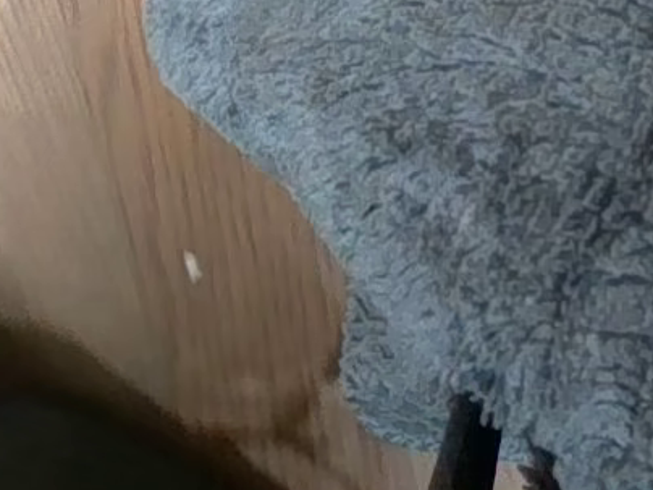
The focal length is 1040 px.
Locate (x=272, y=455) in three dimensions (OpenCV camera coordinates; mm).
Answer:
(-27, 115, 588)

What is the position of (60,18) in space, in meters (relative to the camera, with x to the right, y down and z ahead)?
(-0.112, -0.098, 0.481)

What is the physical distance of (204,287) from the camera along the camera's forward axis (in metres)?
0.54

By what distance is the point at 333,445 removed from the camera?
577mm

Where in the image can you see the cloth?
(652, 75)

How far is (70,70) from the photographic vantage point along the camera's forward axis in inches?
19.37

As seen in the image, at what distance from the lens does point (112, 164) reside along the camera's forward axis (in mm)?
514

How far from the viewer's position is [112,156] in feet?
1.68

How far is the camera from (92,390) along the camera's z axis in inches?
23.00

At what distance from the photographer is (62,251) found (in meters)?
0.54

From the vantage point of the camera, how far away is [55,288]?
1.823 feet
